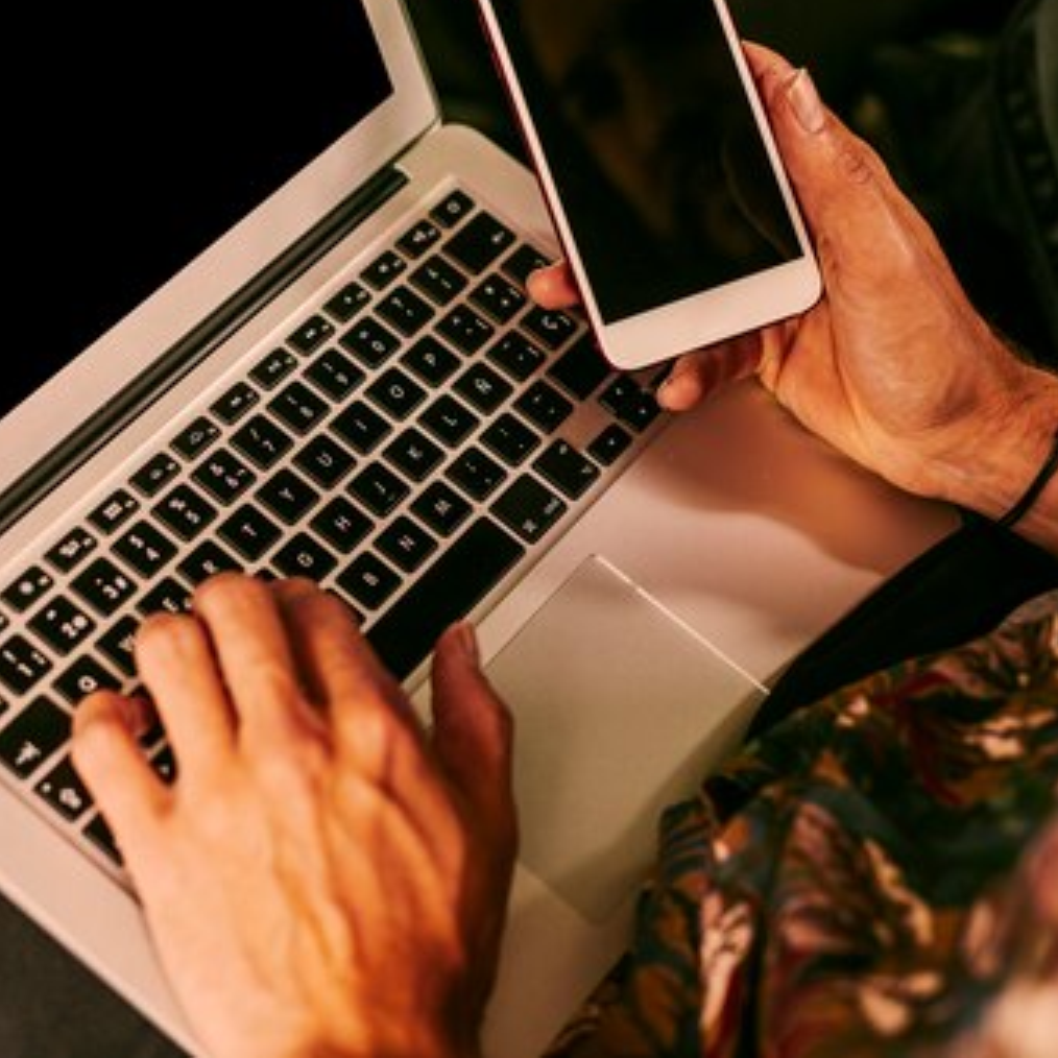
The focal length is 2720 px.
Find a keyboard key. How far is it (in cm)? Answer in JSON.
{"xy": [442, 596], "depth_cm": 83.6}
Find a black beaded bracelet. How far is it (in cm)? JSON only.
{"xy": [1050, 458], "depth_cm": 88.0}
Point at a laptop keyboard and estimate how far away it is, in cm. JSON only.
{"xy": [311, 496], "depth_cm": 84.2}
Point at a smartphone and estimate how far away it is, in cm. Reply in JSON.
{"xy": [643, 111], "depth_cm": 85.4}
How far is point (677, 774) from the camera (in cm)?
82.5
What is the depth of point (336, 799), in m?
0.76
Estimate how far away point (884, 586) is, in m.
0.85
